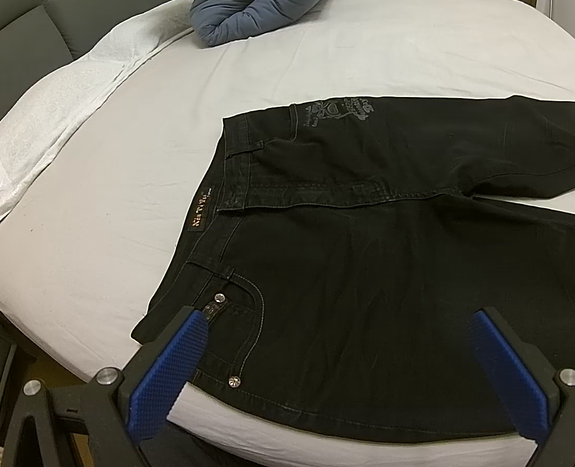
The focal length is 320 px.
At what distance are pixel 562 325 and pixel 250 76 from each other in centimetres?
65.7

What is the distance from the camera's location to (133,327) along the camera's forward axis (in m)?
0.302

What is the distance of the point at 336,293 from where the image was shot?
0.265 m

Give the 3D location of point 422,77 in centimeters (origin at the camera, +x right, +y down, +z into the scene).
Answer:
(23.7, -28.1, 48.5)

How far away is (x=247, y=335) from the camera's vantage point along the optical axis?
10.08 inches

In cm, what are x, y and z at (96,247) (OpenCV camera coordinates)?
(-26.8, 2.4, 38.8)

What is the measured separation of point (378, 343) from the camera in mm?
230

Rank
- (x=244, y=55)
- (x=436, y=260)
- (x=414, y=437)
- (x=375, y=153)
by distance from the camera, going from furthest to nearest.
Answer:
(x=244, y=55) > (x=375, y=153) > (x=436, y=260) > (x=414, y=437)

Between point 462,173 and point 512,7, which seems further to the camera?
point 512,7

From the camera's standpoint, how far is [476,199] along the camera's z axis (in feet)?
0.952

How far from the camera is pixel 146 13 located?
97.8 cm

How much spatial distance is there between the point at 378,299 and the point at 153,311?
210mm

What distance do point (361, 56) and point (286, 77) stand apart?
169mm

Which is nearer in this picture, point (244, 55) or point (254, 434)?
point (254, 434)

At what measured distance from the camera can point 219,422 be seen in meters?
0.223

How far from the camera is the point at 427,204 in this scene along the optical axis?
301mm

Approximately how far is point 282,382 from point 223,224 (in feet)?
0.583

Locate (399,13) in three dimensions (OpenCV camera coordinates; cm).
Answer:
(31.8, -66.1, 74.9)

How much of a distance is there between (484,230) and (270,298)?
213 millimetres

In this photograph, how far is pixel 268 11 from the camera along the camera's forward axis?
72.3 cm

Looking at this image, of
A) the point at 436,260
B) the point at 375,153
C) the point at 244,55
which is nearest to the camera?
the point at 436,260

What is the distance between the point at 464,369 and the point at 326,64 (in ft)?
1.904

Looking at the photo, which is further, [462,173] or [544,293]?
[462,173]
